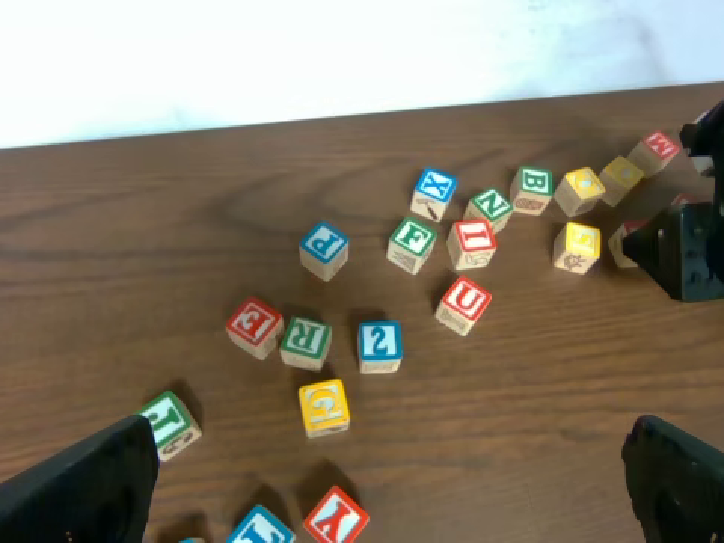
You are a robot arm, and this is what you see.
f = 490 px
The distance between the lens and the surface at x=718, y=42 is 51 centimeters.
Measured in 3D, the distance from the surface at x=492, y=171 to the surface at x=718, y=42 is 30 centimeters.
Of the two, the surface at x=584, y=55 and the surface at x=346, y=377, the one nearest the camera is the surface at x=346, y=377.
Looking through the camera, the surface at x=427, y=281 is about 41 centimeters away.
